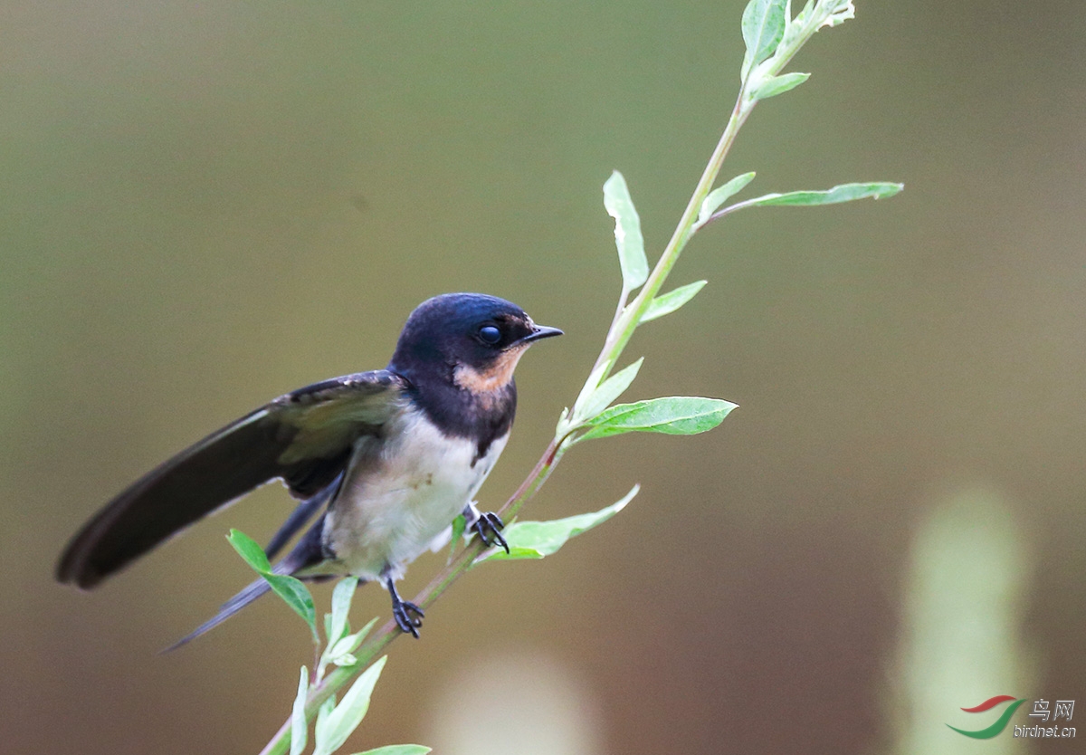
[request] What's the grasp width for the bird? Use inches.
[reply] The physical width of the bird comes out to 2.3 inches.
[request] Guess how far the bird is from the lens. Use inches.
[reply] The distance between the lens and the bird is 13.7 inches.
